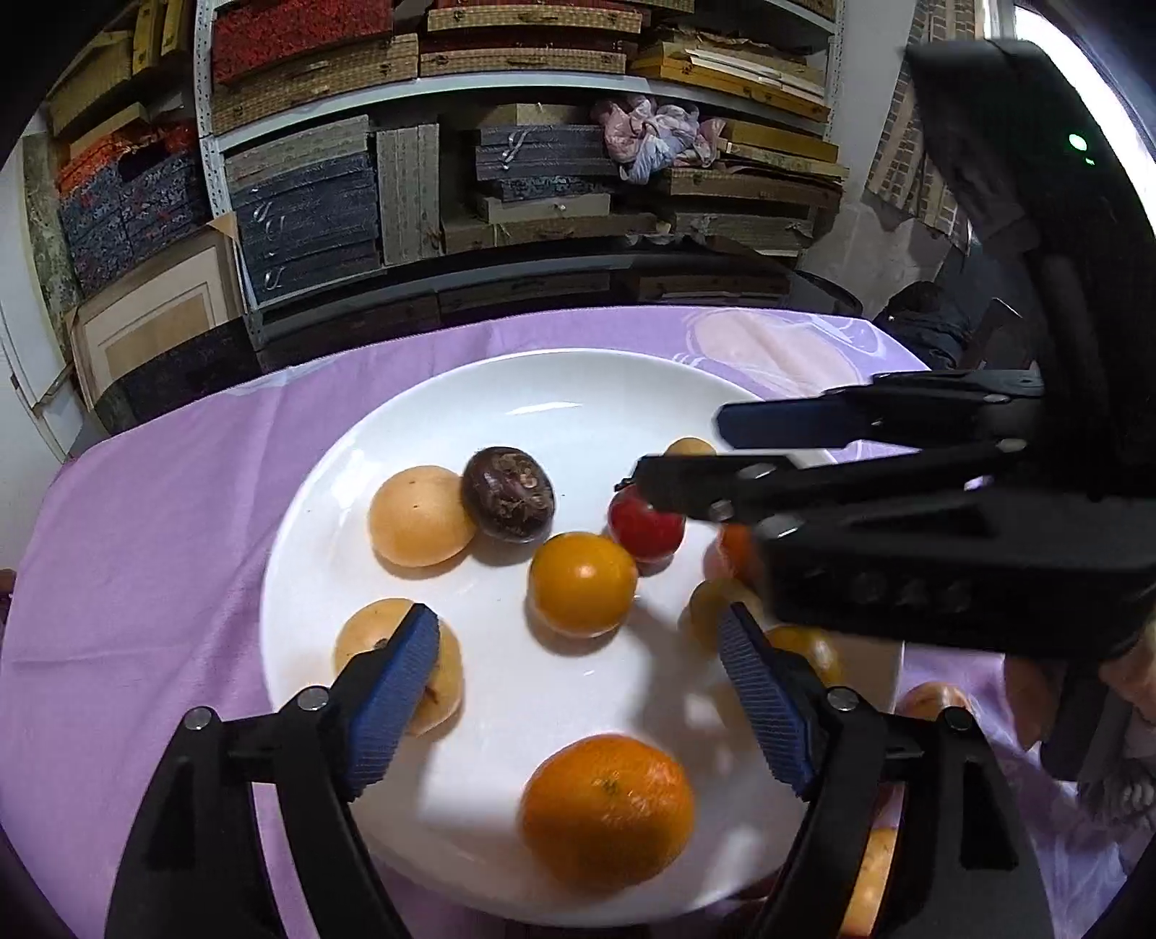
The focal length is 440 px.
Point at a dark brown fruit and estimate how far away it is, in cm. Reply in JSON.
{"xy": [507, 493], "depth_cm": 16.6}
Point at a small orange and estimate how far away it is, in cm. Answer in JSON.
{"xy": [607, 810], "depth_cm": 8.7}
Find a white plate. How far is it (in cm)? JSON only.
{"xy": [587, 412], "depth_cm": 24.0}
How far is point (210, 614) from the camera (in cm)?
15.6
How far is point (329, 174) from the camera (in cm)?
76.8
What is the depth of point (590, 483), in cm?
21.7
